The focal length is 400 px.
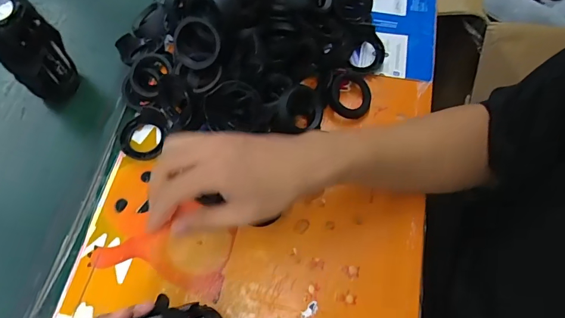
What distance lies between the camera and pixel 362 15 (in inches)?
20.79

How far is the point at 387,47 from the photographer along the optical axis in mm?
558

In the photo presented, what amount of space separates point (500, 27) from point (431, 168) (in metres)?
0.384

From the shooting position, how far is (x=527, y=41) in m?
0.654

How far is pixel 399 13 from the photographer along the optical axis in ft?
1.924

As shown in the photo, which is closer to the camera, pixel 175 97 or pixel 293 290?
pixel 293 290

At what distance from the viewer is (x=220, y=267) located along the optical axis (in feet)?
1.426

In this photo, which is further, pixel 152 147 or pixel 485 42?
pixel 485 42

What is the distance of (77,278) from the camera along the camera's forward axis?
0.432 metres

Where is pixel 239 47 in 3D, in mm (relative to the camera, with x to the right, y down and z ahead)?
(-52, -134, 476)

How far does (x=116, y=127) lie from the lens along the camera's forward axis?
52.3cm

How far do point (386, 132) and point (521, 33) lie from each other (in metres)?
0.416

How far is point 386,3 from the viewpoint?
591 mm

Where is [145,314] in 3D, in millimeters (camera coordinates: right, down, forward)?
(-116, 132, 337)

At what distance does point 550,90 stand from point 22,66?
0.578 meters

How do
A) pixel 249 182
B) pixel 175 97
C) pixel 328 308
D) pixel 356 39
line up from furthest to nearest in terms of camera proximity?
pixel 356 39 > pixel 175 97 > pixel 328 308 > pixel 249 182

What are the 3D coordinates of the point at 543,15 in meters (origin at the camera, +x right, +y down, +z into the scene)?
(0.506, -0.278, 0.768)

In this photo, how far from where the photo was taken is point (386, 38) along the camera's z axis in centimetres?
56.3

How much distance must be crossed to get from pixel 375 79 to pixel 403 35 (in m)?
0.091

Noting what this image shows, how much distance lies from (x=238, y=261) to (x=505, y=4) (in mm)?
693

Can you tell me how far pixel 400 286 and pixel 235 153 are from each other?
235mm

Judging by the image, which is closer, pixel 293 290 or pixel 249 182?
pixel 249 182

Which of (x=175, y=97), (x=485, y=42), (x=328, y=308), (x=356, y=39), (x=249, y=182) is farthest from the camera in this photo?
(x=485, y=42)
